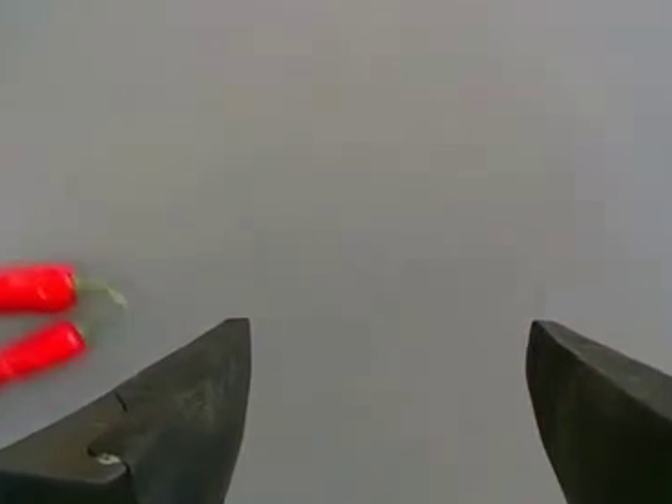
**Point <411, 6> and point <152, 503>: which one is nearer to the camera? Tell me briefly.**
Point <152, 503>.

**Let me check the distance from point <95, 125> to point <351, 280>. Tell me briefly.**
~12.9 centimetres

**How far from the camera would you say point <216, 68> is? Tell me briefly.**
Estimated at 24.2 centimetres.

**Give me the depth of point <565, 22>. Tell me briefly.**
I'd say 25.4 centimetres.

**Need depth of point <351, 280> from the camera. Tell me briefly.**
It's about 27.0 centimetres away.

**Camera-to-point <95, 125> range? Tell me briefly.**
Maybe 24.1 centimetres.

